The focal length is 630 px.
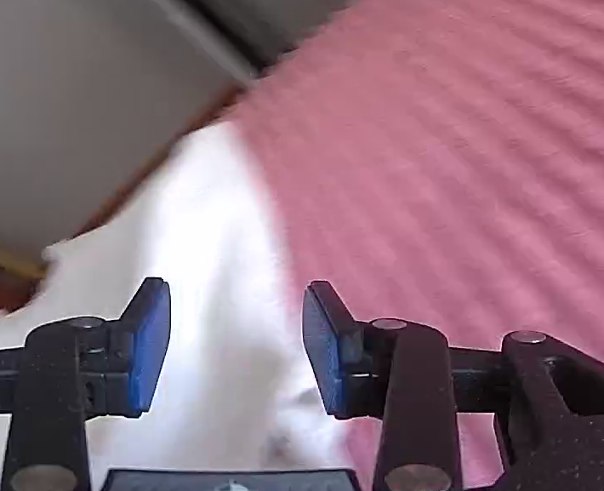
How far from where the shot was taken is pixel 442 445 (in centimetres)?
6.9

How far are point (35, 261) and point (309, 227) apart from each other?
6.352 ft

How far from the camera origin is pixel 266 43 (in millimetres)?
1398

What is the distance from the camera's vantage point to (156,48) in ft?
5.329

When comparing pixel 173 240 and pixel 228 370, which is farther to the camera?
pixel 173 240

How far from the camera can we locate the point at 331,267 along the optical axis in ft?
0.668

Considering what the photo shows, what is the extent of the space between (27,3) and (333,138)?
1.550 meters

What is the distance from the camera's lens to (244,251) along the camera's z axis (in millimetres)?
235

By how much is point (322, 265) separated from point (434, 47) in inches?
3.78

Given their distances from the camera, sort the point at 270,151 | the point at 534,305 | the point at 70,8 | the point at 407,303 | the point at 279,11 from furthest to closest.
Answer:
the point at 70,8, the point at 279,11, the point at 270,151, the point at 407,303, the point at 534,305

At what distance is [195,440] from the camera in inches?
7.58

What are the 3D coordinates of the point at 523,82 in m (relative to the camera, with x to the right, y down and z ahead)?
(0.070, -0.048, 0.185)

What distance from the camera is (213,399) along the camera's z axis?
198 mm

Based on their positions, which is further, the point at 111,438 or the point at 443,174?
the point at 111,438

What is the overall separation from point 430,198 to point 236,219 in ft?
0.297

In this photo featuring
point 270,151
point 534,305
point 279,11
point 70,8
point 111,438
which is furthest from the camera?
point 70,8

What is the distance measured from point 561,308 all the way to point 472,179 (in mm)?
53

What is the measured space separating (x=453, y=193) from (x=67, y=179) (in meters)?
1.795

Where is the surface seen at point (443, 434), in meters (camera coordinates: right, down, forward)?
(0.017, 0.022, 0.071)

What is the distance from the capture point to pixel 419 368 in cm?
8.7

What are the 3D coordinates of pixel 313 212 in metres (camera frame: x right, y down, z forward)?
(0.004, -0.012, 0.226)

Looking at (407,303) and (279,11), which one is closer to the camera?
(407,303)

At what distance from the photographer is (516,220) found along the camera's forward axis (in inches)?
6.36
